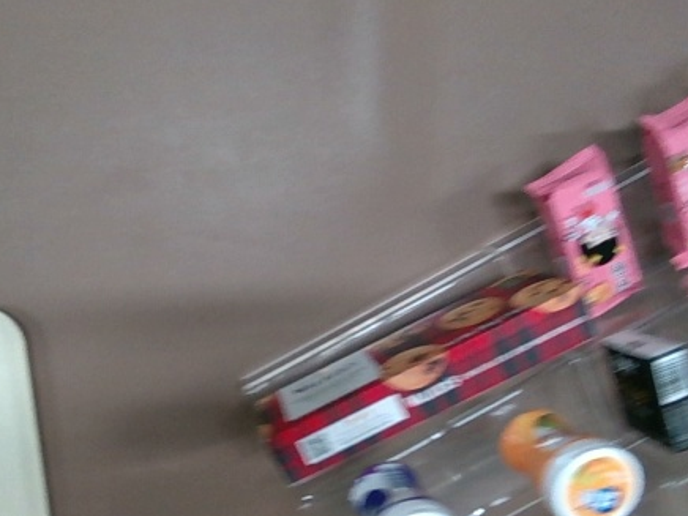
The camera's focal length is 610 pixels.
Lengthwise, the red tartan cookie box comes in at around 22.9cm.
